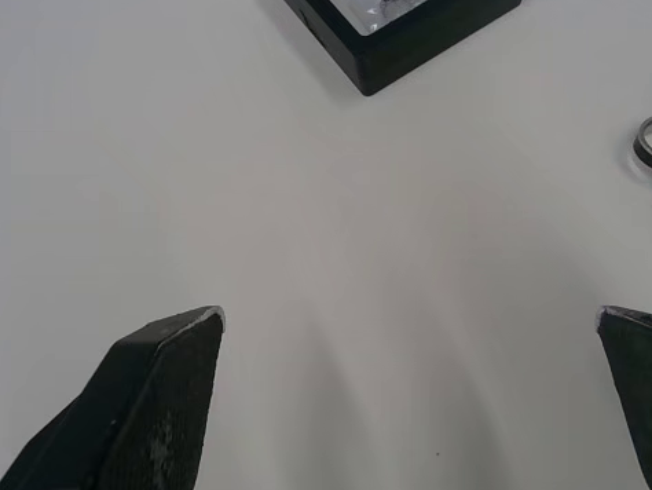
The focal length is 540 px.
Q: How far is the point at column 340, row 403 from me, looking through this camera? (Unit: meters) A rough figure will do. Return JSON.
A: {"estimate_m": 0.15}
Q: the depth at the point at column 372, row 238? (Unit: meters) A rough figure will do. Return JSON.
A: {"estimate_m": 0.17}
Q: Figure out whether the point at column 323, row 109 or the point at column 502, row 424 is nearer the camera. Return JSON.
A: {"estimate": "point at column 502, row 424"}
